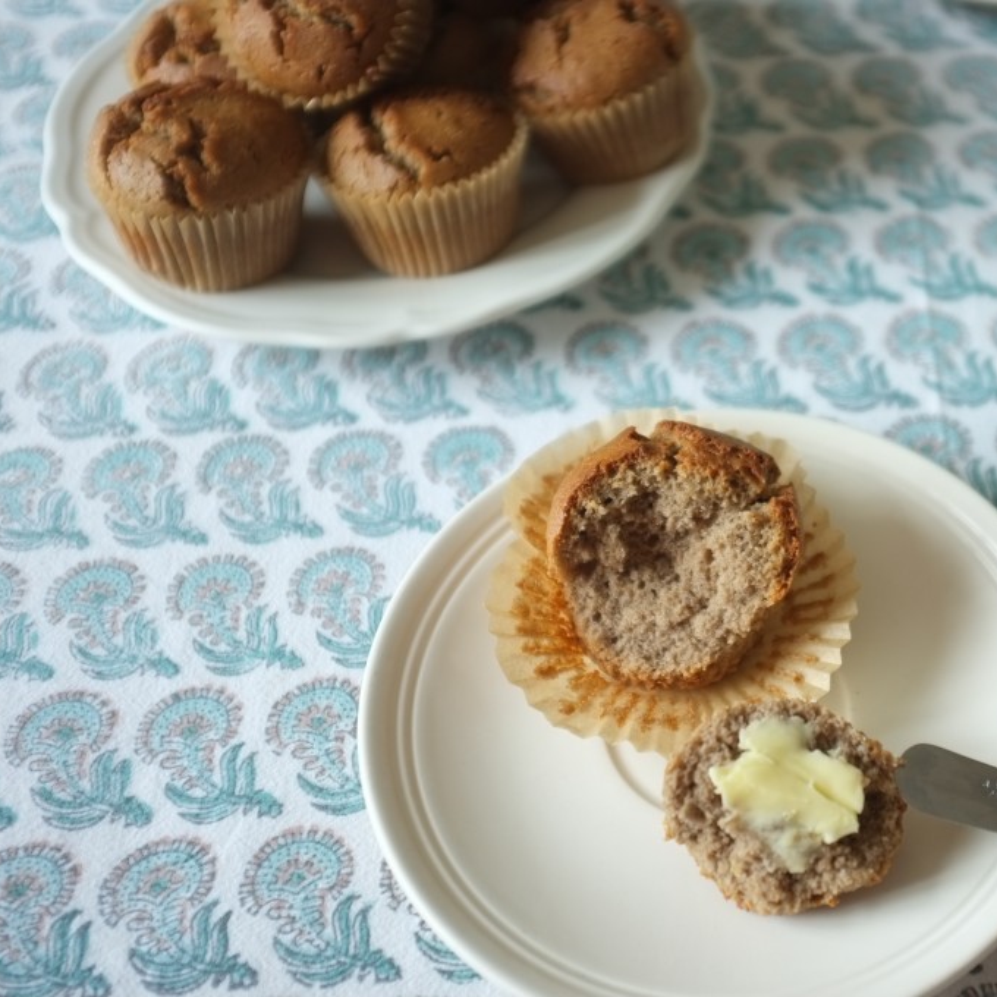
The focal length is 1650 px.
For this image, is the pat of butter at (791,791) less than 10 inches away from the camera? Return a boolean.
False
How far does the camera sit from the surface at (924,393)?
About 20.9 inches
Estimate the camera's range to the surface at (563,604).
About 18.2 inches
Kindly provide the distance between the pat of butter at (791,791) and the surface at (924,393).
About 6.7 inches
